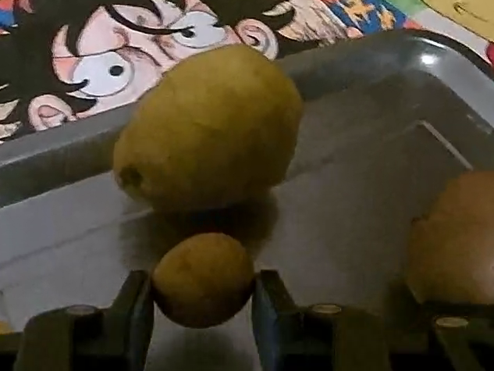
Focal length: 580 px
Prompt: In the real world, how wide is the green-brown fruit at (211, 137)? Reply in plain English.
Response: Maybe 56 mm.

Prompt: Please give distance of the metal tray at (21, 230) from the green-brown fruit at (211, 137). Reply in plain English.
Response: 80 mm or so.

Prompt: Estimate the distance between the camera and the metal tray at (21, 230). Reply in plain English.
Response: Approximately 205 mm.

